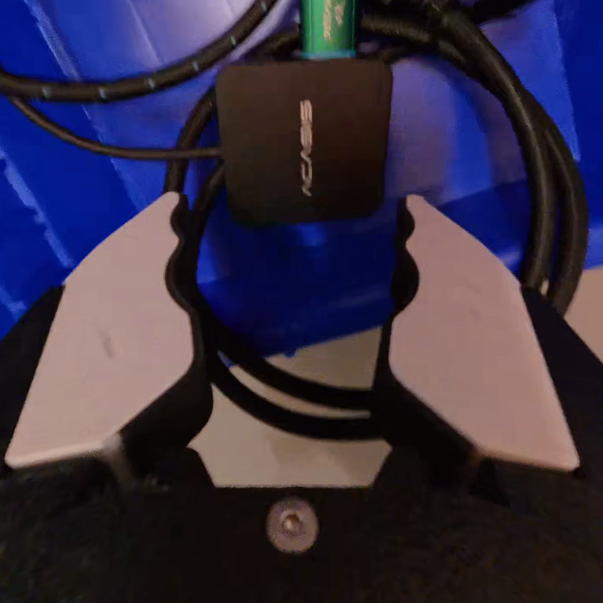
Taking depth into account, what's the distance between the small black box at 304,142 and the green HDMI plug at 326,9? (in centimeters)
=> Just about 4.2 centimeters.
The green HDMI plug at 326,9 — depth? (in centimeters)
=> 11.9 centimeters or so.
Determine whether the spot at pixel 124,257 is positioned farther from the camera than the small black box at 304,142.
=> no
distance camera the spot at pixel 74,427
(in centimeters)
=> Close to 6.6 centimeters.
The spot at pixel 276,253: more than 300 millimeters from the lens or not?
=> no
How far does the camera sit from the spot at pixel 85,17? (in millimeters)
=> About 150 millimeters.
